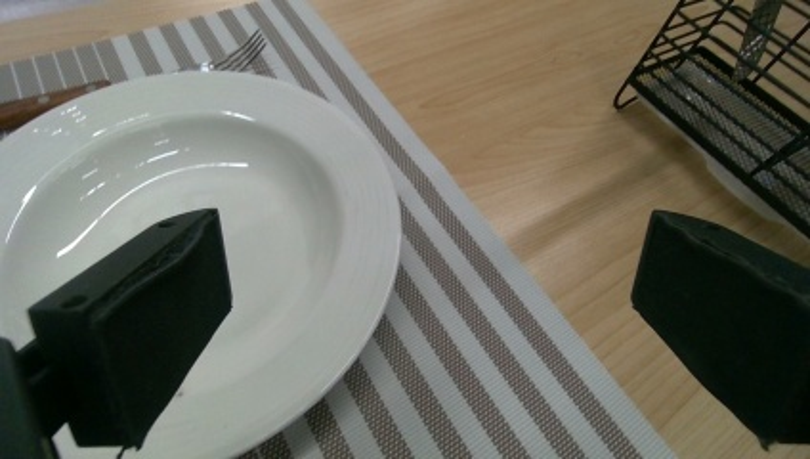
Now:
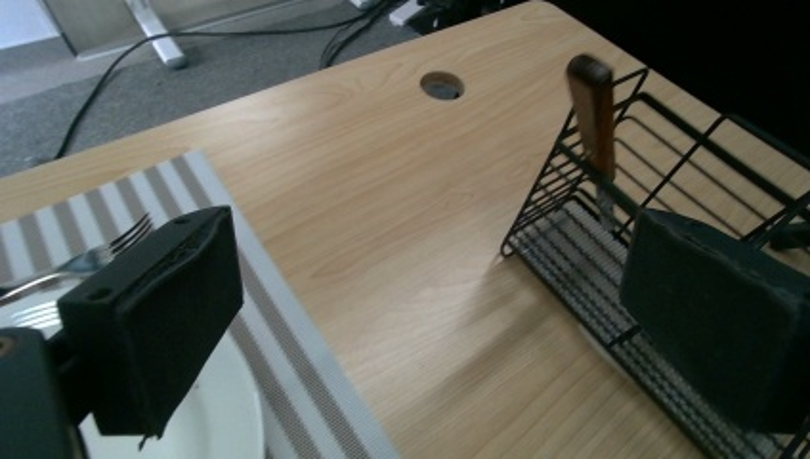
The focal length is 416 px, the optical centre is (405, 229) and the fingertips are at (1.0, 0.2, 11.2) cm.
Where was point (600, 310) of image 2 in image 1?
[736, 150]
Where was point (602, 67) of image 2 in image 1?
out of view
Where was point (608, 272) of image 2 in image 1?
[741, 121]
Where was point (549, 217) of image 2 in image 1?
[672, 69]
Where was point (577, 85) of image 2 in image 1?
out of view
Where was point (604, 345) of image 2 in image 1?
[743, 176]
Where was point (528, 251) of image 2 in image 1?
[648, 99]
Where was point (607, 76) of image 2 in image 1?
out of view
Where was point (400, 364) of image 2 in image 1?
[516, 187]
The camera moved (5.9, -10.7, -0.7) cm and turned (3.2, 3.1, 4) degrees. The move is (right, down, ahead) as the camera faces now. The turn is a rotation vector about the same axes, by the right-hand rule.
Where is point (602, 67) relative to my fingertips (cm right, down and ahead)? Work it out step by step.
Match in image 1: out of view, so can't triangulate
Estimated depth ≈ 14.7 cm
Right of the camera = (x - centre x) × depth / focal length = (602 - 405) × 14.7 / 416 = 7.0 cm
Down from the camera = (y - centre y) × depth / focal length = (67 - 229) × 14.7 / 416 = -5.7 cm
From the fingertips = (right, down, depth) - fingertips = (7.0, -5.7, 14.7) - (1.0, 0.2, 11.2) = (6.0, -5.9, 3.5) cm
Between the fingers? no
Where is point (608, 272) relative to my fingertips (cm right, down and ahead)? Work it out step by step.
Match in image 1: (741, 121)
Lens distortion: small
With the camera's turn undone = (741, 121) rotated by (-3.2, -3.1, -4) degrees = (694, 128)
Parallax in y = 128 - 272 = -144 px
Pixels from centre = 128 - 229 = -101 px
Depth = (focal length × move down - pixels from centre × move ahead) / parallax = (416 × (-10.7) - (-101) × (-0.7)) / (-144) = (-4451.2 - 70.7) / (-144) = -4521.9 / (-144) = 31.4 cm
Right of the camera = (x - centre x) × depth / focal length = (608 - 405) × 31.4 / 416 = 15.3 cm
Down from the camera = (y - centre y) × depth / focal length = (272 - 229) × 31.4 / 416 = 3.2 cm
From the fingertips = (right, down, depth) - fingertips = (15.3, 3.2, 31.4) - (1.0, 0.2, 11.2) = (14.3, 3.0, 20.2) cm
Between the fingers? no
